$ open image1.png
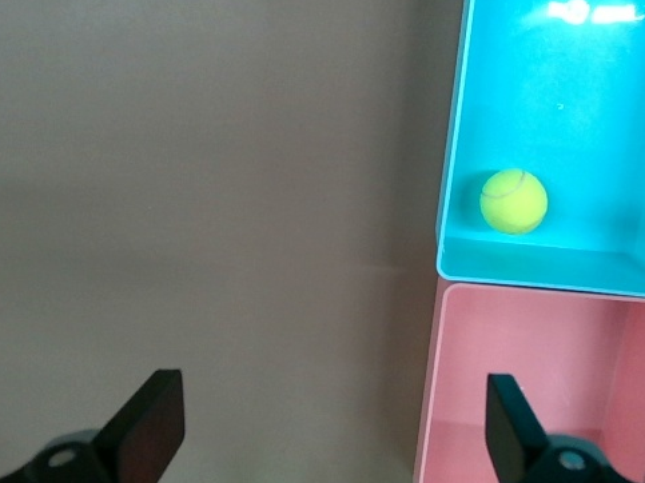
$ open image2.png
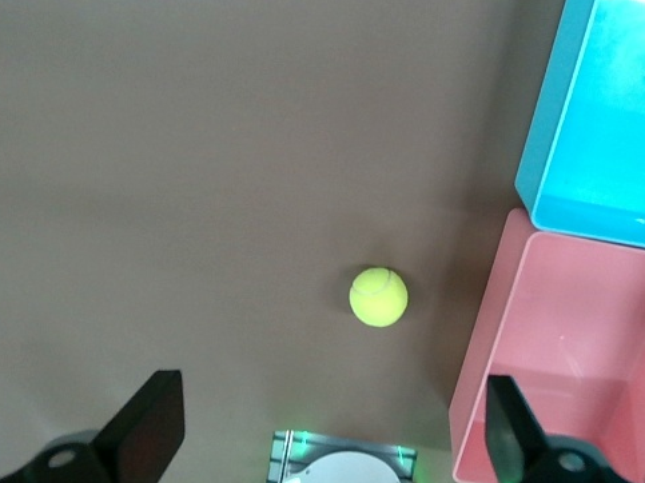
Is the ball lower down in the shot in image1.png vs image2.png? no
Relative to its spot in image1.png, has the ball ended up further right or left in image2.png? left
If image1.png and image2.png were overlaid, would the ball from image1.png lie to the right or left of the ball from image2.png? right
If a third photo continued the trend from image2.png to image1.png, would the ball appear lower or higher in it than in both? higher
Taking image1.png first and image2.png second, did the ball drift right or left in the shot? left
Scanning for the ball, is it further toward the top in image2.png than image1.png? no
